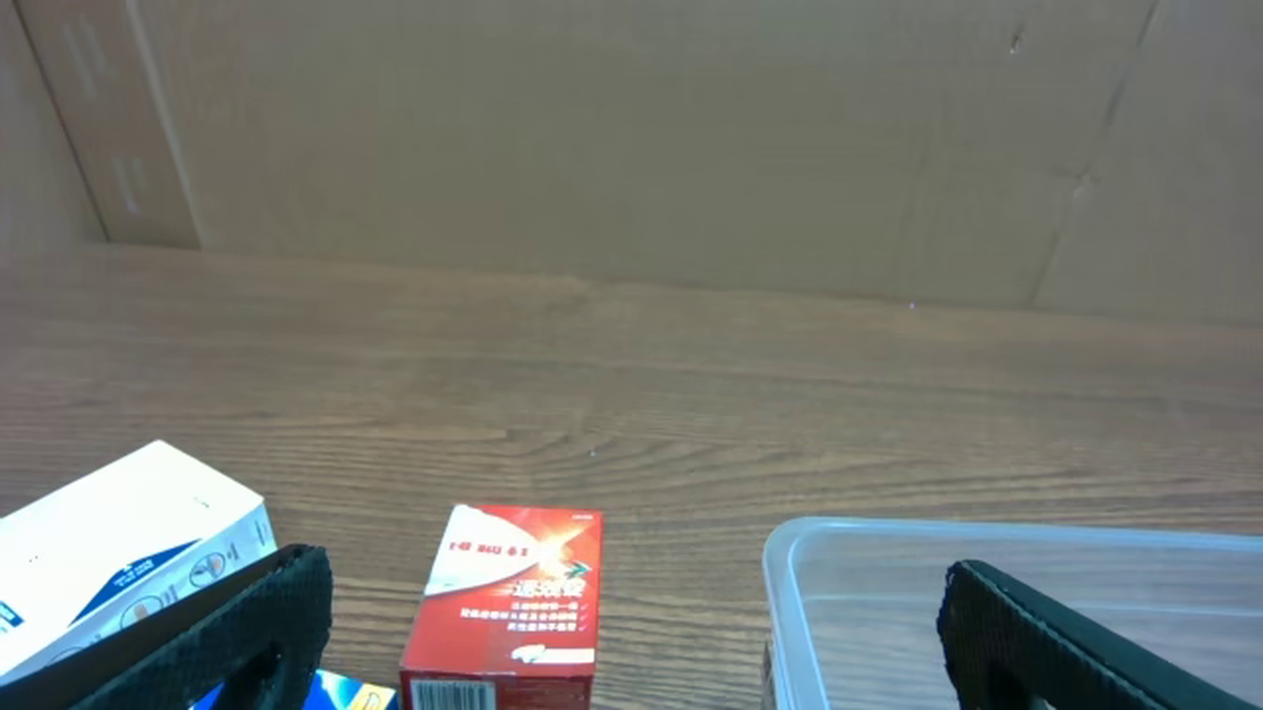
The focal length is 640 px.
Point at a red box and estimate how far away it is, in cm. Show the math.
Pixel: (502, 643)
Edge pixels: (421, 606), (597, 613)
Span in the image = sqrt((597 - 421)^2 + (613 - 606)^2) = 176 px
Physical span: about 7.0 cm
Depth = focal length * physical span / span in the image = 640 * 7.0 / 176 = 25.5 cm
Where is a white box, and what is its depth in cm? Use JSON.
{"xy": [154, 525], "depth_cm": 27.0}
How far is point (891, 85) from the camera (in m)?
0.530
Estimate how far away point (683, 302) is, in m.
0.583
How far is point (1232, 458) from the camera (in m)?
0.431
